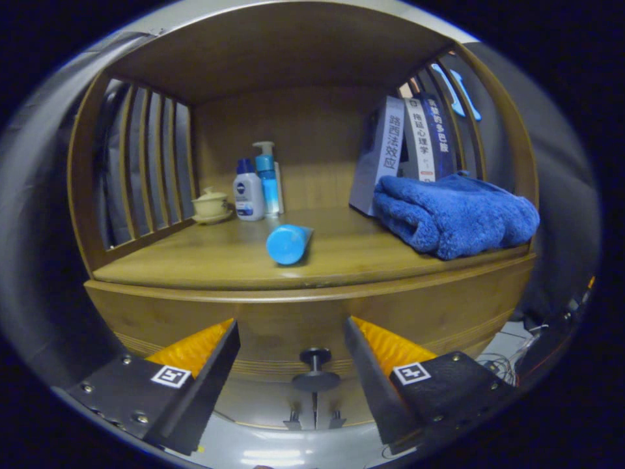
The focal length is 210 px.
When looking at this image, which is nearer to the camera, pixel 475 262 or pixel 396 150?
pixel 475 262

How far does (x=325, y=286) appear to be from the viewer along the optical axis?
0.149 m

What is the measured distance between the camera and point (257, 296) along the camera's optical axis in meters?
0.134

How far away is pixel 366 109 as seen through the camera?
419mm

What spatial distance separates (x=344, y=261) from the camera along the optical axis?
172 millimetres

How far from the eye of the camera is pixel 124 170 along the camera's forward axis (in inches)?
8.37

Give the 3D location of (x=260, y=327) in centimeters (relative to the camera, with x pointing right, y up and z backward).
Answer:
(-3.5, -7.4, -13.1)

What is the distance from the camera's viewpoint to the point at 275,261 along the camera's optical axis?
18.2 cm

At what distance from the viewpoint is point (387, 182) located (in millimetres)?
251

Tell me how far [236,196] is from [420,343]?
40.4cm

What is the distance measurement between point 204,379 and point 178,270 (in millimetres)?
140

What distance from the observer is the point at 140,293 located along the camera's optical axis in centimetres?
12.7

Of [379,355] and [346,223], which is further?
[346,223]

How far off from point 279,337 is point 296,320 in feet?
0.069

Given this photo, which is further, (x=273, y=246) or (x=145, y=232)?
(x=145, y=232)

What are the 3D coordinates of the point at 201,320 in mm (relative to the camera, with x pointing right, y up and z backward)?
(-80, -72, -129)

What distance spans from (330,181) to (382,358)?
43.8cm
